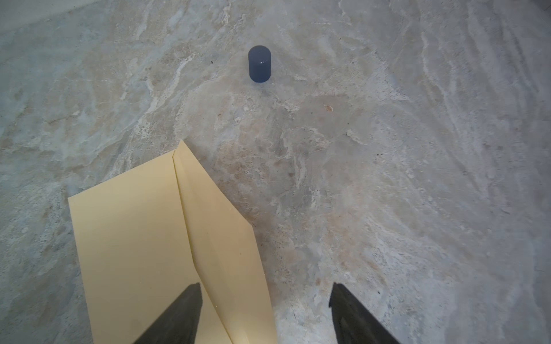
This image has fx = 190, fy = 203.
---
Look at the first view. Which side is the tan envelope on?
left
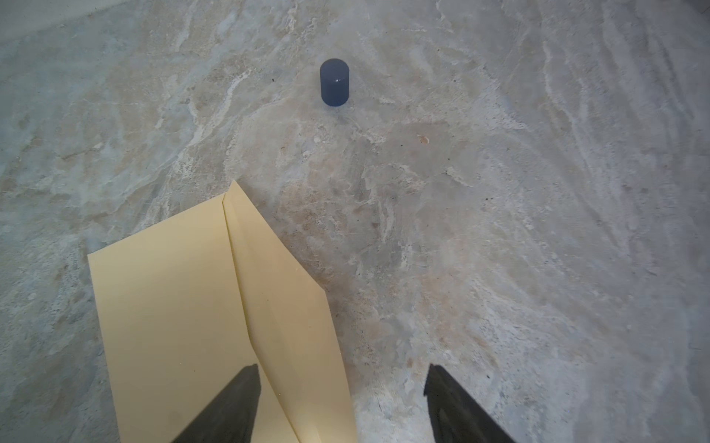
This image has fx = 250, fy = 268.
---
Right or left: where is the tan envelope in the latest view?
left
